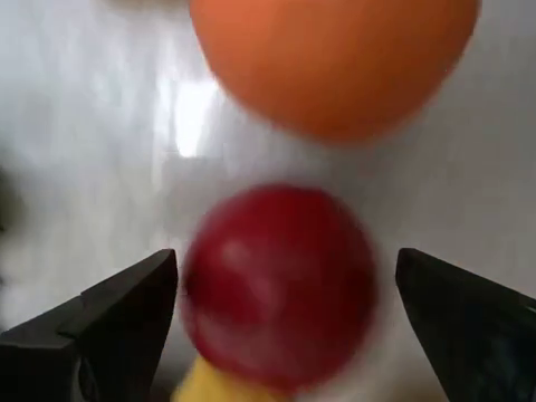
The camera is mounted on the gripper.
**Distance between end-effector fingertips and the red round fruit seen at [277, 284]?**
Something like 0.3 inches.

